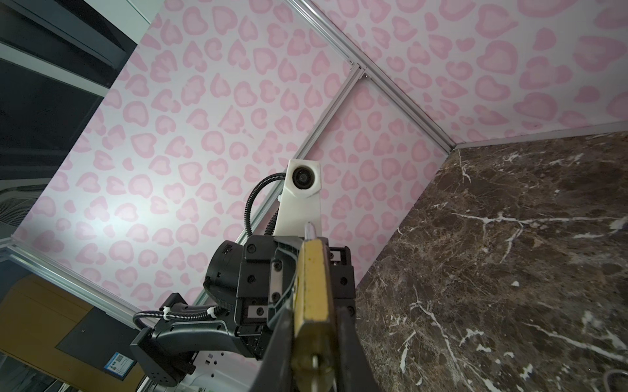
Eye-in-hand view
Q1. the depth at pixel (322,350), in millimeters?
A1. approximately 76 mm

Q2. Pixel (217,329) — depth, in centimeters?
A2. approximately 31.1 cm

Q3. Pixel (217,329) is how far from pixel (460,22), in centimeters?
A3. approximately 66.0 cm

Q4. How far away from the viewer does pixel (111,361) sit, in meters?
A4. approximately 0.736 m

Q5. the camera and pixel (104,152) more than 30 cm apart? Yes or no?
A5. yes

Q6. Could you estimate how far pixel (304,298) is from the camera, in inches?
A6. approximately 3.3 in

